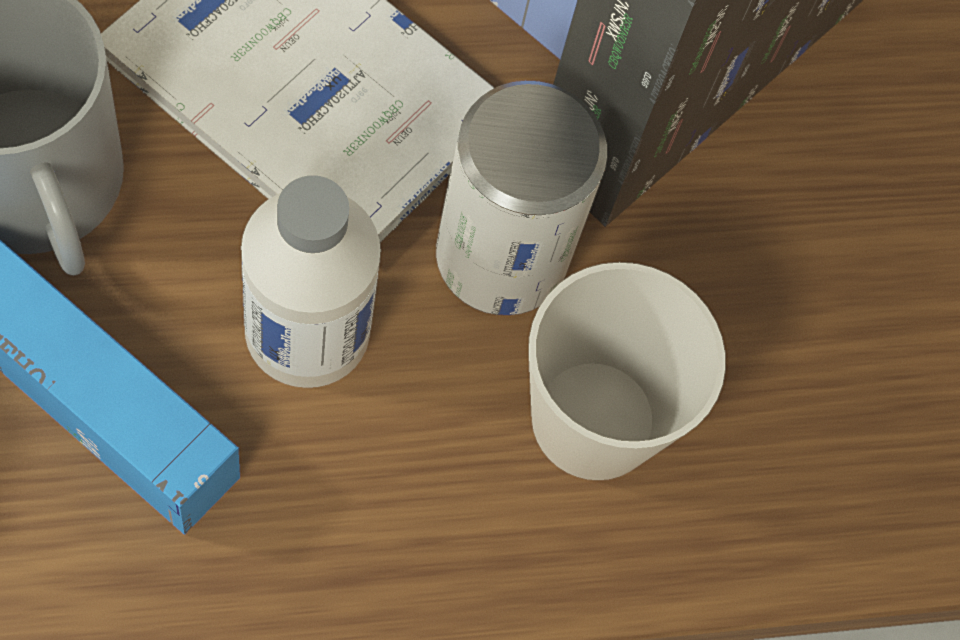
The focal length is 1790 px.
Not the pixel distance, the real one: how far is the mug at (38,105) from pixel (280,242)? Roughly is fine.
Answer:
~21 centimetres
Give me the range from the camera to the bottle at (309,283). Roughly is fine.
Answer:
~76 centimetres
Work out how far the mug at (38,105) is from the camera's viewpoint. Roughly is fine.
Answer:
~89 centimetres
